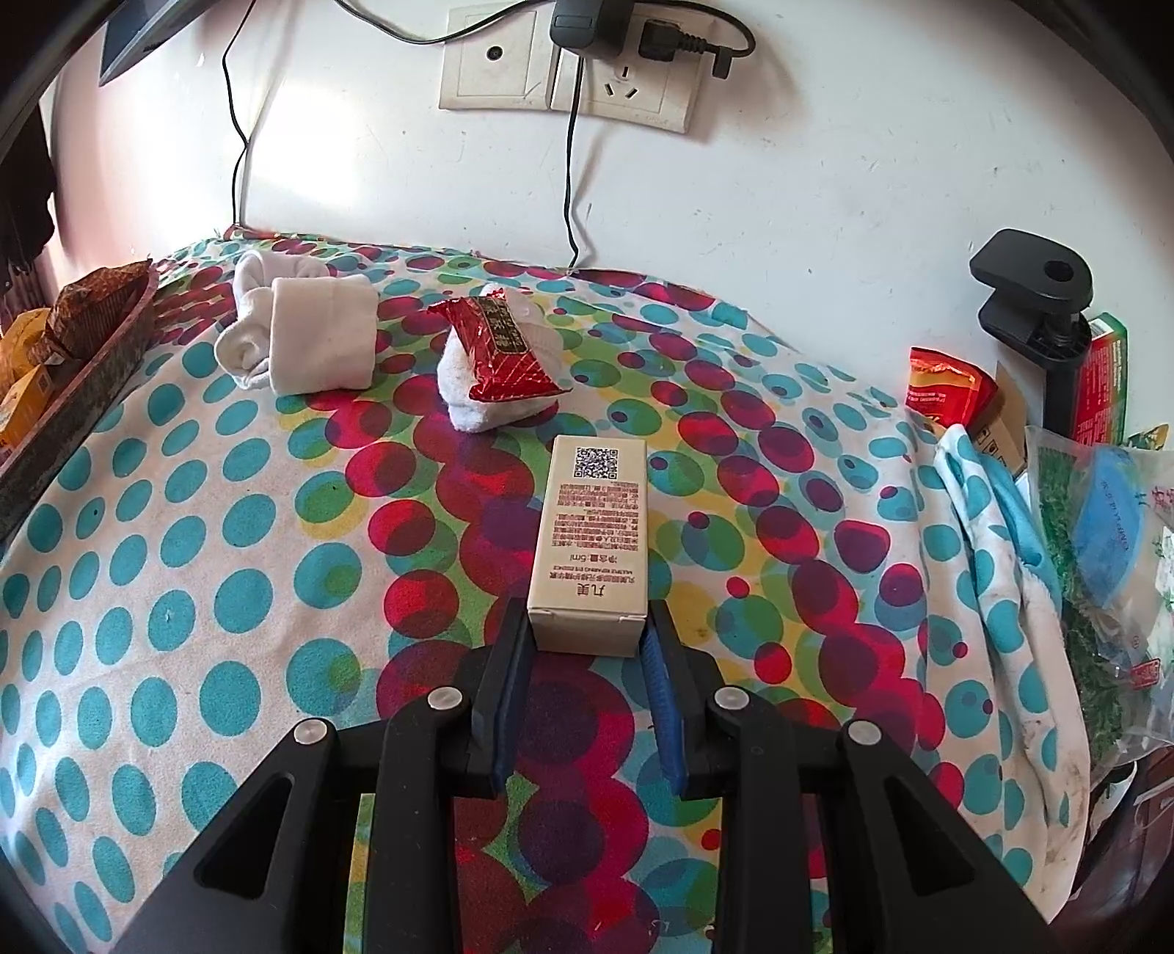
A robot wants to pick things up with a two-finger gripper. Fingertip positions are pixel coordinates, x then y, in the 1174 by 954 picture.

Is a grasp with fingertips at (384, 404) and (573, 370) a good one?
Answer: Yes

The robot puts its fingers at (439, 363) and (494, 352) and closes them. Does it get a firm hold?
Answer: No

